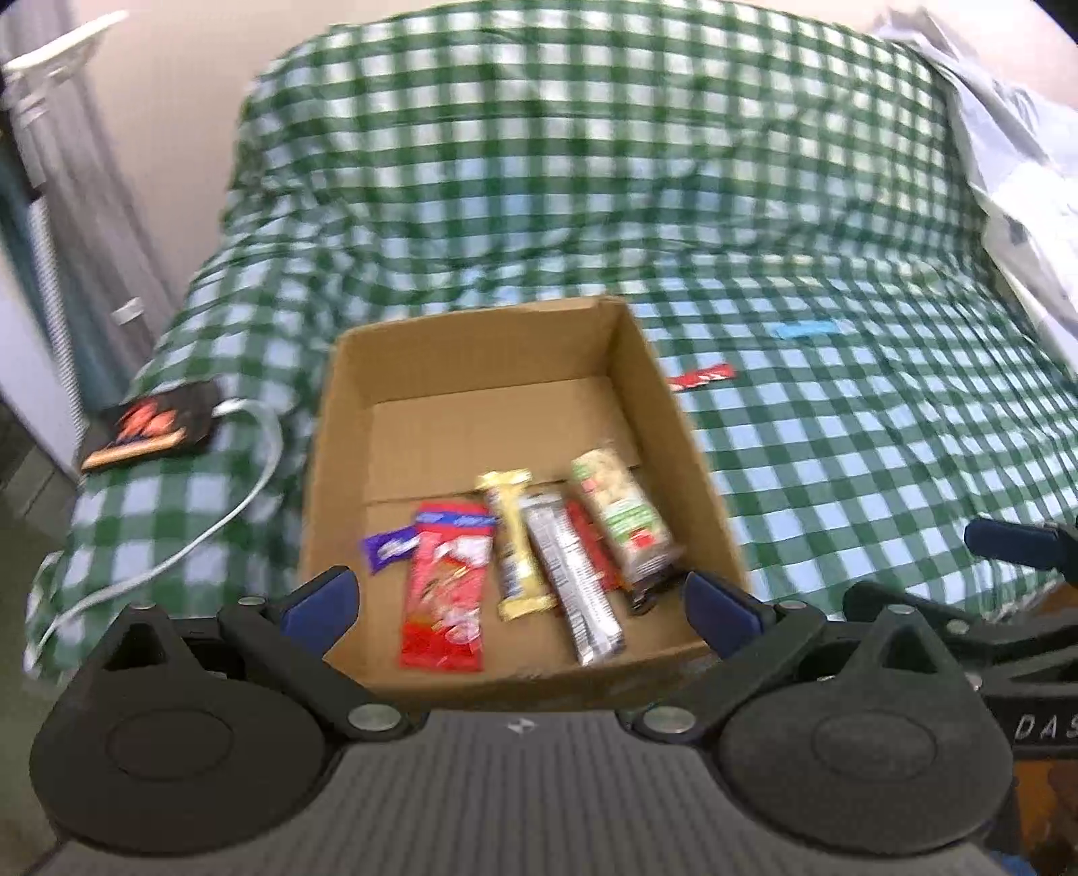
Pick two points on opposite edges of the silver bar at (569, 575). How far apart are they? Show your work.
True span ≈ 3.4 cm
Opposite edges: (551, 583), (593, 567)
Span in pixels = sqrt((593 - 551)^2 + (583 - 567)^2) = 45 px
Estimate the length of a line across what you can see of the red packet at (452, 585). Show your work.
True span ≈ 6.0 cm
Opposite edges: (407, 582), (483, 588)
Span in pixels = sqrt((483 - 407)^2 + (588 - 582)^2) = 76 px
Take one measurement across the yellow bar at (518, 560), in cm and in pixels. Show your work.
True span ≈ 11.9 cm
Opposite edges: (502, 472), (528, 615)
Span in pixels = sqrt((528 - 502)^2 + (615 - 472)^2) = 145 px
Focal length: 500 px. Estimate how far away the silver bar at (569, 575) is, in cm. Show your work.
Distance from the camera = focal length * true span / span in pixels = 500 * 3.4 / 45 = 37.8 cm
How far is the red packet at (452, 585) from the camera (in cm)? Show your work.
Distance from the camera = focal length * true span / span in pixels = 500 * 6.0 / 76 = 39.5 cm
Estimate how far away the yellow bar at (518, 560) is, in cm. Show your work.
Distance from the camera = focal length * true span / span in pixels = 500 * 11.9 / 145 = 41.0 cm
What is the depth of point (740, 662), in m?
0.07
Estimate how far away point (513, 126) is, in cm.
59.0
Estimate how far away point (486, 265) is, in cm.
70.5
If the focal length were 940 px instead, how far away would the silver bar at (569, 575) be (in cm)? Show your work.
Distance from the camera = focal length * true span / span in pixels = 940 * 3.4 / 45 = 71.0 cm
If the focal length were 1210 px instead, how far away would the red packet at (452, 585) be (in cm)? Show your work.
Distance from the camera = focal length * true span / span in pixels = 1210 * 6.0 / 76 = 95.5 cm
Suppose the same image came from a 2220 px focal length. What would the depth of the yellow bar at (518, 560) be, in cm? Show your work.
Distance from the camera = focal length * true span / span in pixels = 2220 * 11.9 / 145 = 182.2 cm
